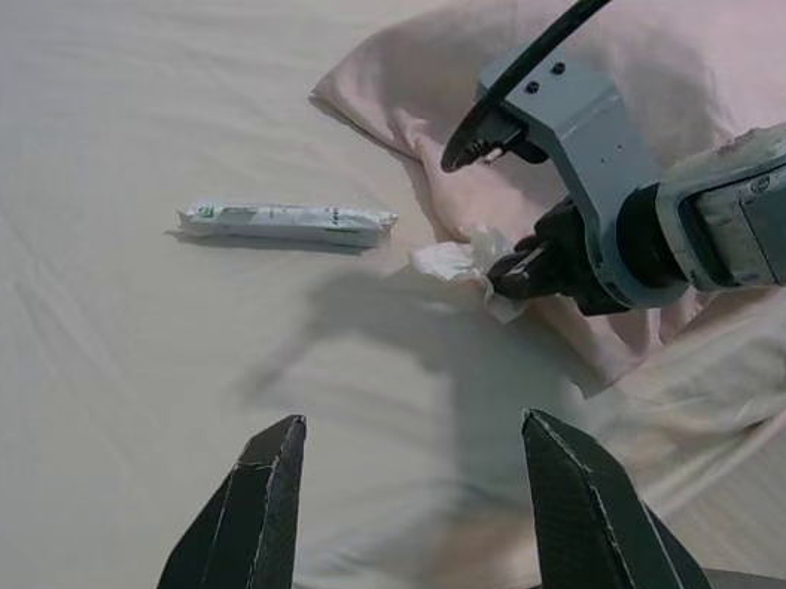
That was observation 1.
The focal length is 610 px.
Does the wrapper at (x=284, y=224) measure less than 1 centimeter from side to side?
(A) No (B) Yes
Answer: (A)
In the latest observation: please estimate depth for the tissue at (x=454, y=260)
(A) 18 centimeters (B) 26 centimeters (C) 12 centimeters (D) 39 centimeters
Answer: (D)
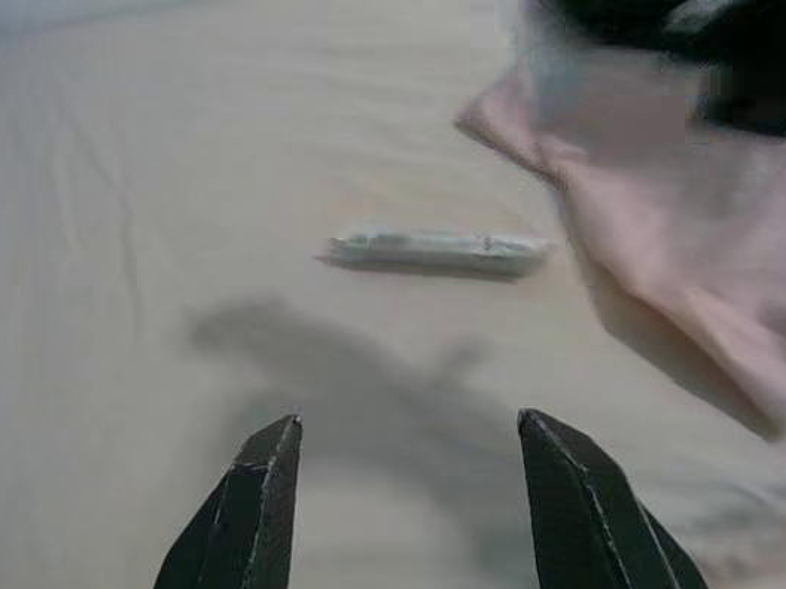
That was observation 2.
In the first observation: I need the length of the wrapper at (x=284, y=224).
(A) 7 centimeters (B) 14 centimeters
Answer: (B)
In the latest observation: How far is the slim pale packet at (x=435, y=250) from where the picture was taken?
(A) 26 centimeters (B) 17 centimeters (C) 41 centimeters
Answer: (C)
